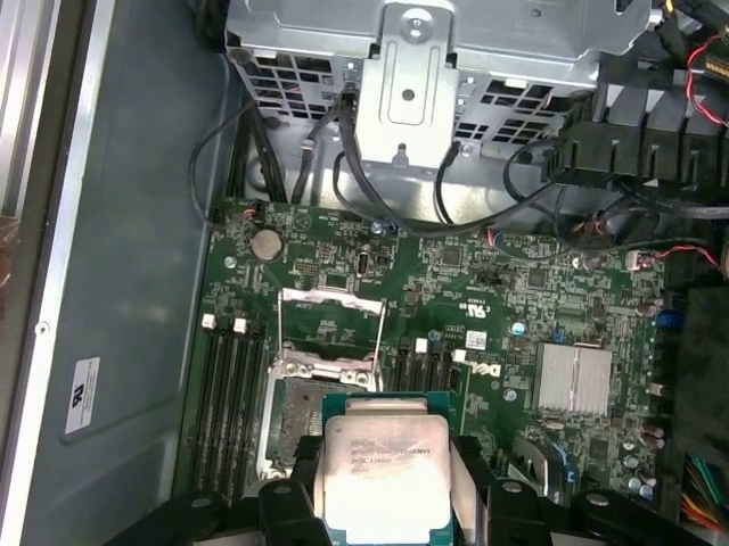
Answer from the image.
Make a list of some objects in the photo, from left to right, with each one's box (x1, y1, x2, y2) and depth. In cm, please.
1. green motherboard: [175, 200, 663, 498]; 30.1 cm
2. black cable: [188, 100, 255, 230]; 29.7 cm
3. black RAM slot: [193, 332, 222, 490]; 29.5 cm
4. black RAM slot: [232, 325, 265, 499]; 29.4 cm
5. black cable: [290, 105, 338, 205]; 32.2 cm
6. metal CPU socket: [323, 414, 451, 544]; 15.4 cm
7. black cable: [333, 152, 382, 223]; 29.0 cm
8. black cable: [434, 141, 460, 224]; 30.8 cm
9. black cable: [502, 138, 558, 220]; 29.1 cm
10. silver heatsink: [534, 344, 612, 416]; 28.6 cm
11. black cable: [616, 181, 729, 221]; 22.6 cm
12. red wire: [686, 35, 729, 127]; 21.7 cm

